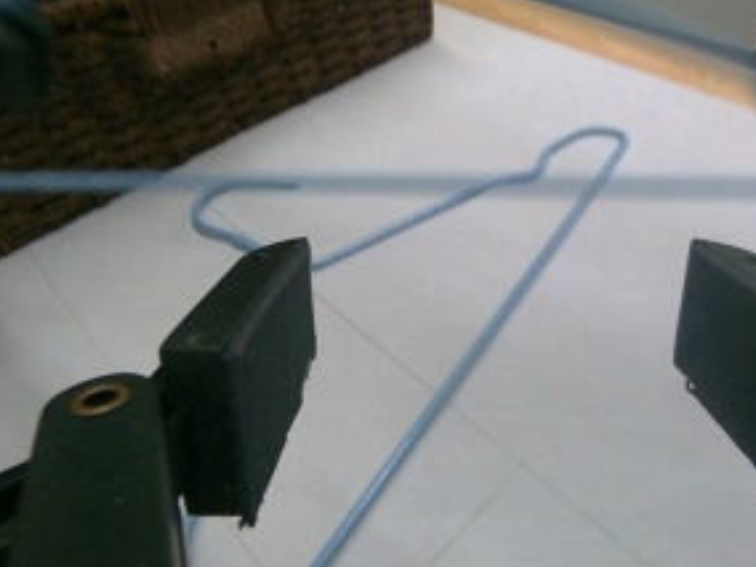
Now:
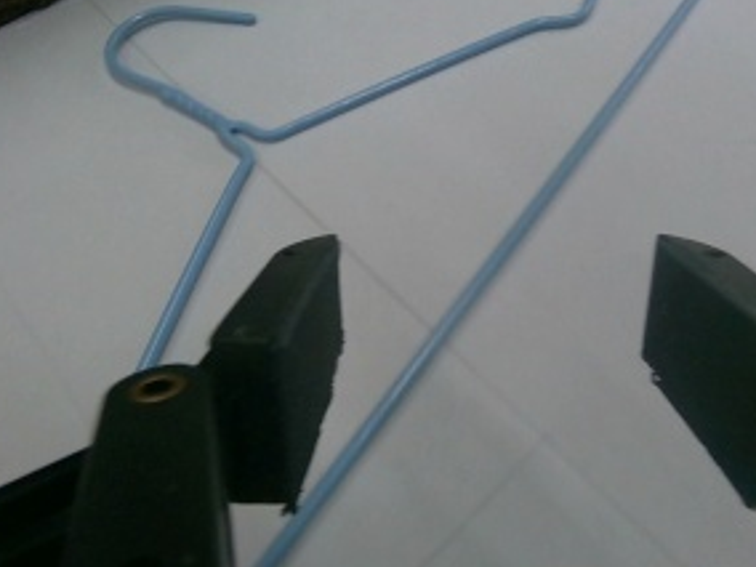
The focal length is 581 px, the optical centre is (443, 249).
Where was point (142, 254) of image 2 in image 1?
hidden
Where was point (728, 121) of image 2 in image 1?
[646, 237]
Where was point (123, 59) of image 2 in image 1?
[204, 217]
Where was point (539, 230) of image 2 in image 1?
[511, 321]
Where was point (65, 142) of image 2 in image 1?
[163, 277]
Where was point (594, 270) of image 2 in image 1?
[553, 346]
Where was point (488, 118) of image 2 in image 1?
[471, 245]
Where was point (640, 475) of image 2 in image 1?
[591, 486]
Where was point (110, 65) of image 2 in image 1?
[194, 221]
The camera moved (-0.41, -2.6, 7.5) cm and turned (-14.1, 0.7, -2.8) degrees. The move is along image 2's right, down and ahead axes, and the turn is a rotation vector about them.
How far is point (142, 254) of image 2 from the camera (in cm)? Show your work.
Match in image 1: hidden, so can't triangulate
Depth: about 19.8 cm
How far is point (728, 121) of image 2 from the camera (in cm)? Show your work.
Match in image 1: (646, 237)
Lens distortion: small
Without the rotation = (646, 237) rotated by (14.1, -0.7, 2.8) degrees = (649, 101)
Parallax in x = 649 - 728 = -79 px
Pixels from centre = 649 - 443 = 206 px
Depth = (focal length * move right - pixels from centre * move ahead) / parallax = (581 * (-0.41) - 206 * 7.5) / (-79) = (-238.21 - 1545) / (-79) = -1783.21 / (-79) = 22.6 cm
